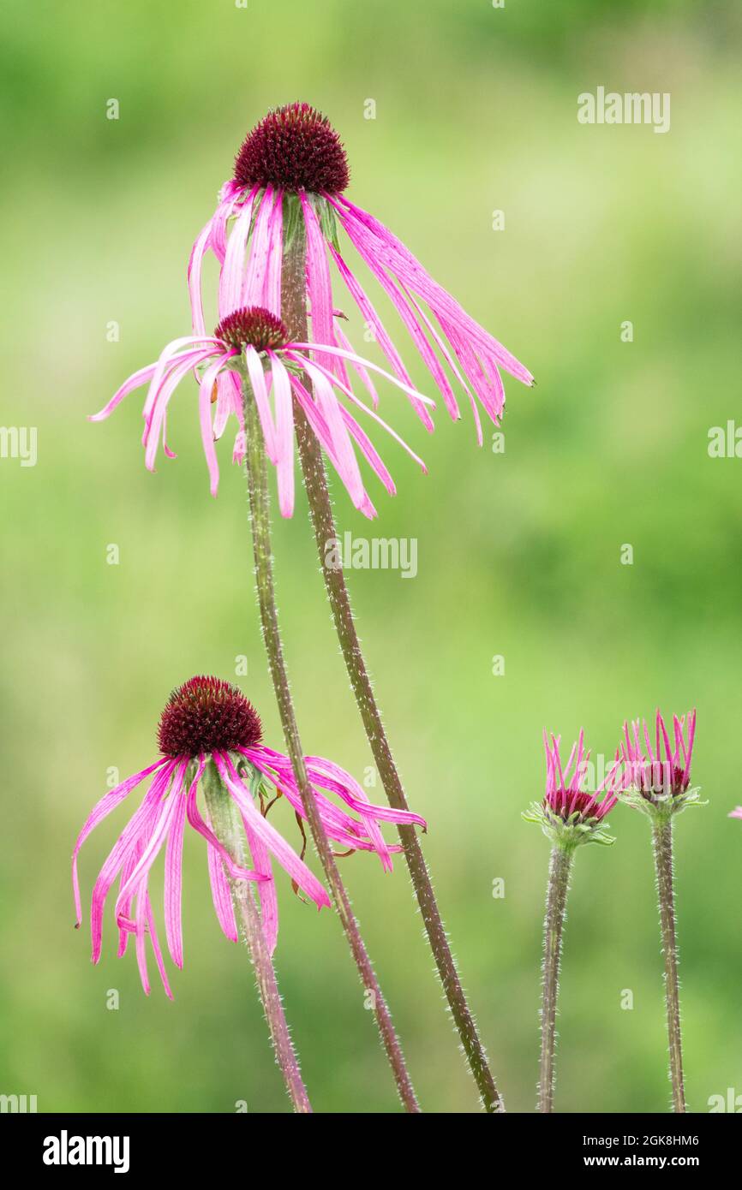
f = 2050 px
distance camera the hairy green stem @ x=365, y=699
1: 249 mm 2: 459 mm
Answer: 2
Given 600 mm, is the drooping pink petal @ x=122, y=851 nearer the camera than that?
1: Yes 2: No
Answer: 1
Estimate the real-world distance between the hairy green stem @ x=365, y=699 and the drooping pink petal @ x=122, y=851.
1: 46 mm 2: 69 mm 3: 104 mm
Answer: 2
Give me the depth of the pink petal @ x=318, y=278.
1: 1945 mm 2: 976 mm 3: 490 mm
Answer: 3
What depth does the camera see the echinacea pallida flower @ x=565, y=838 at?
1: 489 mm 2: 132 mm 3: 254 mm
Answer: 1
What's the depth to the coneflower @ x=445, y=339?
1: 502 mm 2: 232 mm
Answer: 1
